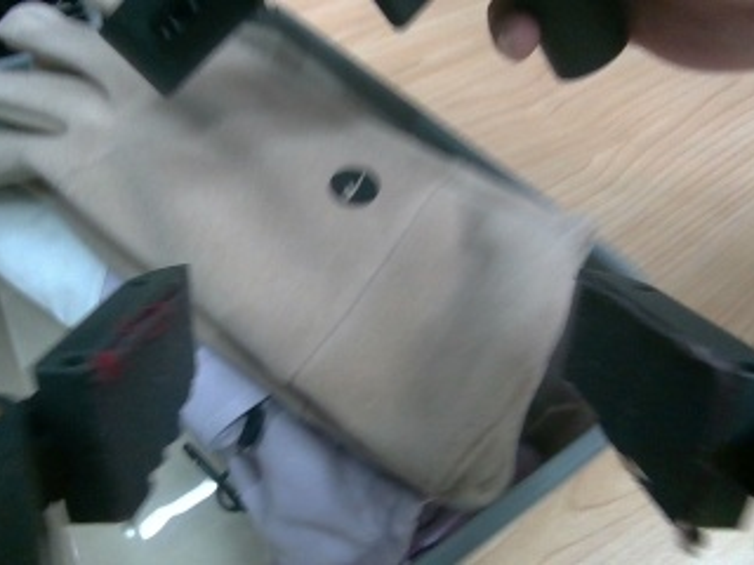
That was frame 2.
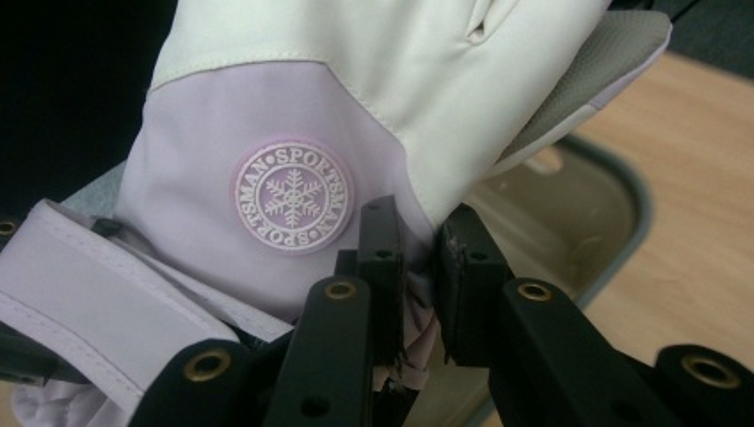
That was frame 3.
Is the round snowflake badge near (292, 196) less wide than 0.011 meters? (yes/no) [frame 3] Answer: no
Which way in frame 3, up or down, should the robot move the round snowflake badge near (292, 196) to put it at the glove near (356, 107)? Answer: up
